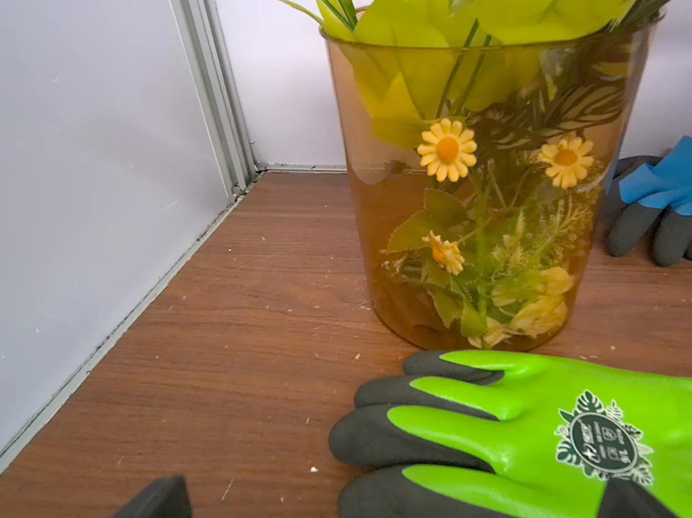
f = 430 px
Operator: Answer down or up: on screen, which way is the blue glove @ column 691, row 186 from the green glove @ column 496, row 441?
Options: down | up
Robot: up
Operator: To get the vase @ column 483, row 133 over to the blue glove @ column 691, row 186, would it have to move closer to the camera or farther from the camera?
Options: farther | closer
Robot: farther
Operator: If someone dragged the blue glove @ column 691, row 186 to the green glove @ column 496, row 441, would that drag bring the object closer to the camera or farther from it?
Options: closer | farther
Robot: closer
Operator: Take the vase @ column 483, row 133 as the reference point: in the frame, is the green glove @ column 496, row 441 up or down from it?
Options: up | down
Robot: down
Operator: In the picture, does the blue glove @ column 691, row 186 sit to the left or to the right of the jaws of the gripper?
Options: right | left
Robot: right
Operator: Say left or right: where is the vase @ column 483, row 133 relative to the gripper in the picture?
Options: right | left
Robot: right
Operator: which direction does the green glove @ column 496, row 441 need to go to line up with the gripper, right or left as seen in the picture?
Options: right | left
Robot: left
